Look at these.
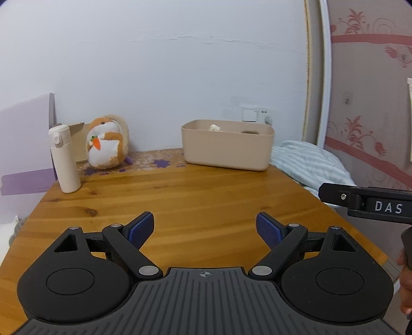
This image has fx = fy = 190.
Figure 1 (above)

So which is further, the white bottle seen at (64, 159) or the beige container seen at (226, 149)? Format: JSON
{"result": "beige container"}
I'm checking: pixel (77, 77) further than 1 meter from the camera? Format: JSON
{"result": false}
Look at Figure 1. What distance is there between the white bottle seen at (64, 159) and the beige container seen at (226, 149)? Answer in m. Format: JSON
{"result_m": 0.455}
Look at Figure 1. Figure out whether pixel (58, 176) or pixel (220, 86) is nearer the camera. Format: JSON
{"result": "pixel (58, 176)"}
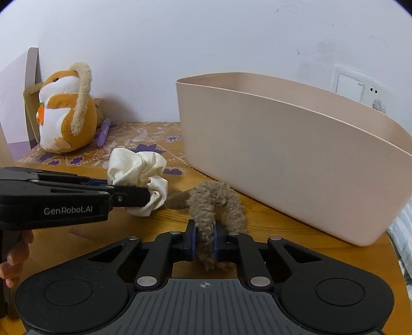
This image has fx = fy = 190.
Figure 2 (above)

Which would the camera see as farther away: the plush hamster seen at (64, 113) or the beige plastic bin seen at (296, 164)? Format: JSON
{"result": "plush hamster"}
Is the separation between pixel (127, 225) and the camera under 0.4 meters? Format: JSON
{"result": true}
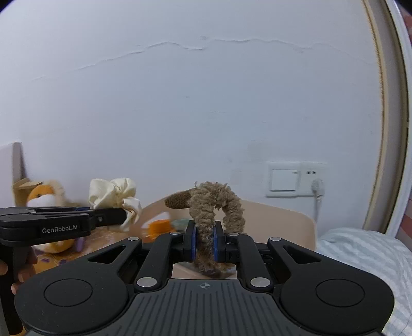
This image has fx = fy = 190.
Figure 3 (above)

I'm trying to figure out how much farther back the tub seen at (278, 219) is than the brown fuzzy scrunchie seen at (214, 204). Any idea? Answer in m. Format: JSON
{"result_m": 0.189}
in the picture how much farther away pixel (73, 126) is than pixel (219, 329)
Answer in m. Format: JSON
{"result_m": 0.376}
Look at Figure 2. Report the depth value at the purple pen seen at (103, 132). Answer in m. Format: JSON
{"result_m": 0.351}
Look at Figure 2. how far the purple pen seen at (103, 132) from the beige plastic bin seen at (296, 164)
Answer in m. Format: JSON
{"result_m": 0.363}
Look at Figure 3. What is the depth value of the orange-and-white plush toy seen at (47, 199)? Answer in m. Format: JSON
{"result_m": 0.330}
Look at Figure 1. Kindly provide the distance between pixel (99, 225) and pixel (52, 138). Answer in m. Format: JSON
{"result_m": 0.251}
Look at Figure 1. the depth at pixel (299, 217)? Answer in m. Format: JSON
{"result_m": 0.364}
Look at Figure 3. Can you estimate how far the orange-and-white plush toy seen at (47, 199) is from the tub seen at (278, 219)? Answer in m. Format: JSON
{"result_m": 0.502}
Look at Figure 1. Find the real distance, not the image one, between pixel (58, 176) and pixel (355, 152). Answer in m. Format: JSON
{"result_m": 1.081}
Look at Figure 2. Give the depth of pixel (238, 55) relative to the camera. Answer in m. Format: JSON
{"result_m": 0.321}
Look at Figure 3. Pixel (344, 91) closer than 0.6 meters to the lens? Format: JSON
{"result": true}
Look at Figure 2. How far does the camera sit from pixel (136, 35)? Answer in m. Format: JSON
{"result_m": 0.310}
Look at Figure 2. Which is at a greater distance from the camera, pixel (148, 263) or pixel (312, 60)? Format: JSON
{"result": "pixel (312, 60)"}
